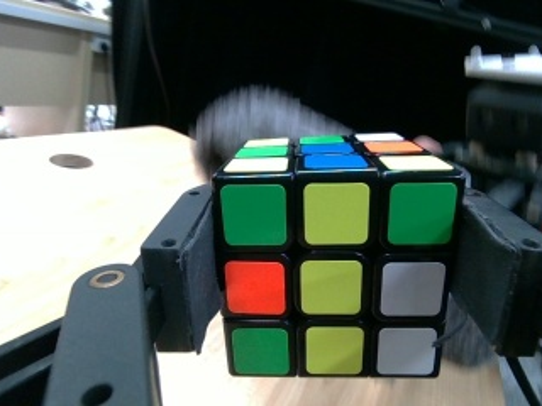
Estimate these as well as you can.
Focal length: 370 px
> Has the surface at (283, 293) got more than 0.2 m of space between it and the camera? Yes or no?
No.
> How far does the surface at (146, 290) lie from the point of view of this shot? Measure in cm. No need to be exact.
~7 cm.
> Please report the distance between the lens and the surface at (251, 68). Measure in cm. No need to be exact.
~133 cm.
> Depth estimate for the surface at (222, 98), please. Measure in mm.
~1412 mm.
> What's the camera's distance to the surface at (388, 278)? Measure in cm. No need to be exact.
~9 cm.
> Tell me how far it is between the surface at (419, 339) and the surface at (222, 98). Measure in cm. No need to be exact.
~140 cm.
